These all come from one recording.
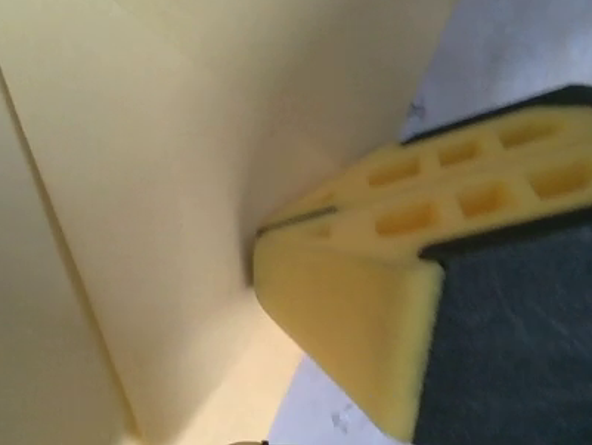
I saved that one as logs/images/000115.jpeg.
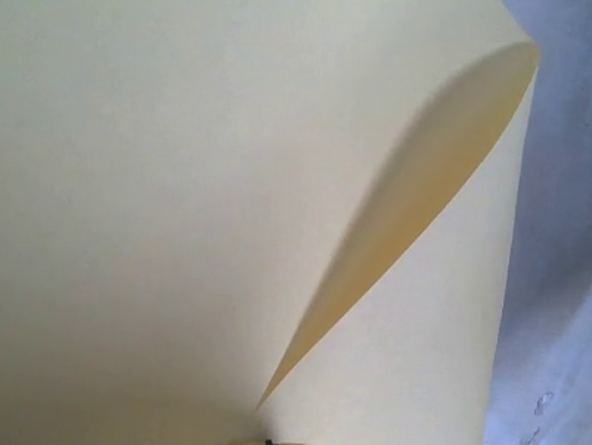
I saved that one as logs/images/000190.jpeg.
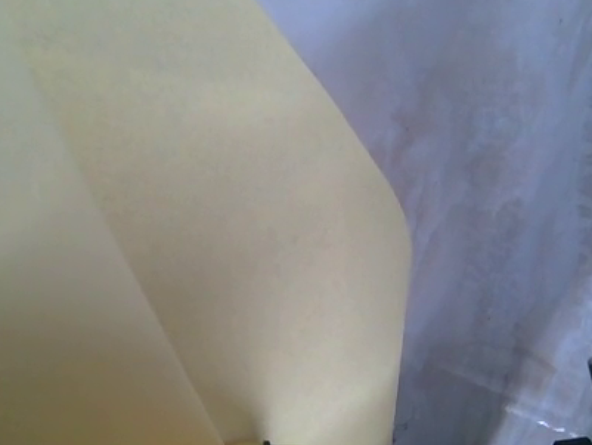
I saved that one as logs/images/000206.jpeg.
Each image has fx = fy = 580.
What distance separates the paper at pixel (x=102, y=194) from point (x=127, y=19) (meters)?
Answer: 0.019m
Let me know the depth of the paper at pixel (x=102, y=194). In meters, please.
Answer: 0.065m
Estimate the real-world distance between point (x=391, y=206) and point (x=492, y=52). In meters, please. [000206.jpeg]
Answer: 0.050m
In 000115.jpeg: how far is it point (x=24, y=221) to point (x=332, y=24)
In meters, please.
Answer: 0.072m
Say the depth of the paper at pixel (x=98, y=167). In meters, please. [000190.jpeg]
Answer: 0.064m
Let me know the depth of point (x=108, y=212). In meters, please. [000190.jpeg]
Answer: 0.066m
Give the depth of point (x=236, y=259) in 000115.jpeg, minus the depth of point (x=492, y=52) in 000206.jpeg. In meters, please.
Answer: -0.027m
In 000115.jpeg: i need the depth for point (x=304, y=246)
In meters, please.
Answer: 0.098m
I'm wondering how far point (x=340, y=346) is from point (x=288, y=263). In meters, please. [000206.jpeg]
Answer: 0.026m
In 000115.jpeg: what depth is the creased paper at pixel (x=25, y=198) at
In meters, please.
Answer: 0.079m
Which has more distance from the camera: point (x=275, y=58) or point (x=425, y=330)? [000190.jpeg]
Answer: Point (x=425, y=330)
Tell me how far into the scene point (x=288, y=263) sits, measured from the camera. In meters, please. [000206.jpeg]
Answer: 0.093m
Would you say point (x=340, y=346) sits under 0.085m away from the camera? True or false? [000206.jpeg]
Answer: False
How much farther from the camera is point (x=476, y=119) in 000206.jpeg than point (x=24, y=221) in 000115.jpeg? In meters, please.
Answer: 0.059m
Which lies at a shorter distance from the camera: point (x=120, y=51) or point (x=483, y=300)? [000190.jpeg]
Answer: Point (x=120, y=51)
